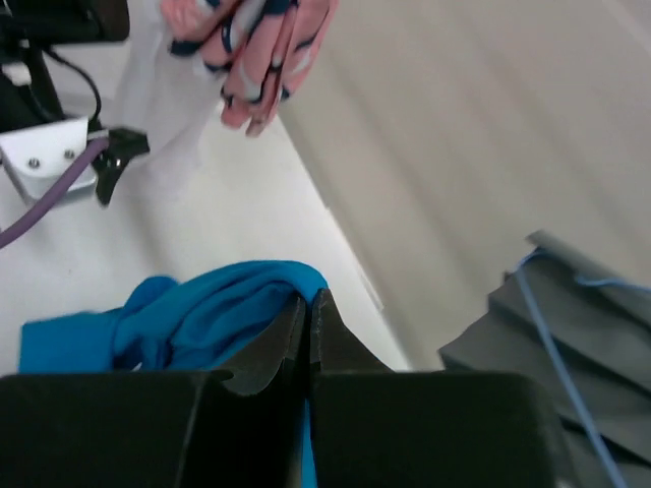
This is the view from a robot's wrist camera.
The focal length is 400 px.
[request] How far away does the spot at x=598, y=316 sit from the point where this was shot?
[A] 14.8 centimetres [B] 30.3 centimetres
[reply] B
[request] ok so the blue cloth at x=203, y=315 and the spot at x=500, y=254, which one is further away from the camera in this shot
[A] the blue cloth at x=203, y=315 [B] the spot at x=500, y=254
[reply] B
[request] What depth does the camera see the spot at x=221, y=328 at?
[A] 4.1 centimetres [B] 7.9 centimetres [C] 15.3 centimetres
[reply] C
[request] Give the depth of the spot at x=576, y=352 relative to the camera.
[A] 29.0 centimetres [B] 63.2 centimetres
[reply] A
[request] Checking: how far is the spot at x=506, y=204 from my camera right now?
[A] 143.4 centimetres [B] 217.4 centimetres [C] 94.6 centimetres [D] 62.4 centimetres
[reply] D
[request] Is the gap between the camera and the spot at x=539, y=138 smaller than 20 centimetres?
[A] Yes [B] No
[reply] B
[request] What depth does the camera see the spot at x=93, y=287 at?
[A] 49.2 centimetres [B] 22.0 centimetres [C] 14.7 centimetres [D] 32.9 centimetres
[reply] A
